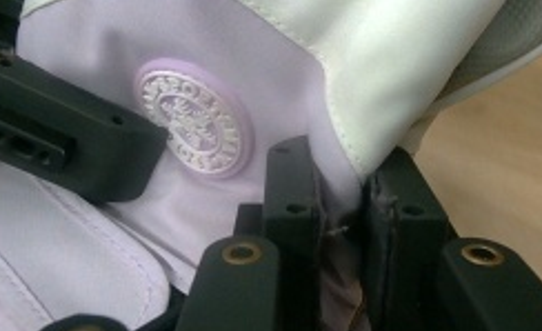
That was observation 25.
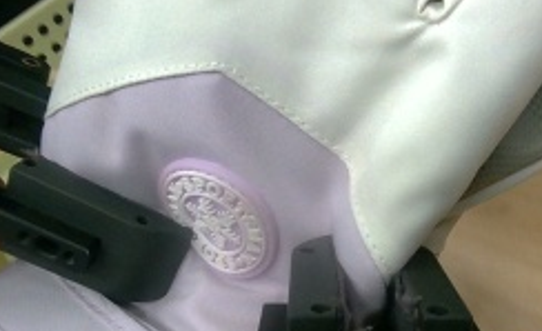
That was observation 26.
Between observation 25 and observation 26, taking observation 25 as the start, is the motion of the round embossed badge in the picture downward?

Yes

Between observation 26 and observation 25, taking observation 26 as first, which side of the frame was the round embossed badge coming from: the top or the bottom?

The bottom

